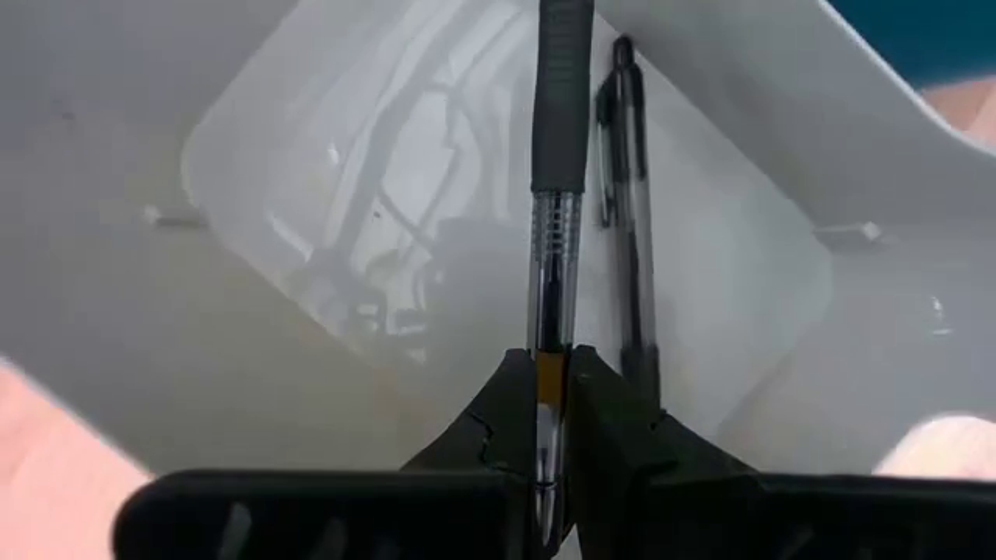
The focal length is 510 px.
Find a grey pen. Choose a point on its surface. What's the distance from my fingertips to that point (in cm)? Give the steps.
Where the fingertips would meet: pixel (549, 373), depth ~ 11.0 cm
Grey pen: pixel (620, 103), depth ~ 14.6 cm
Ahead = object depth - fingertip depth = 14.6 - 11.0 = 3.6 cm
Right of the fingertips ~ 2.4 cm
Down from the fingertips ~ -7.2 cm
Straight-line distance = sqrt(ahead**2 + right**2 + down**2) = sqrt(3.6**2 + 2.4**2 + (-7.2)**2) = 8.4 cm
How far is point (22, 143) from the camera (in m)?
0.093
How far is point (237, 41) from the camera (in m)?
0.134
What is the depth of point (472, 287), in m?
0.150
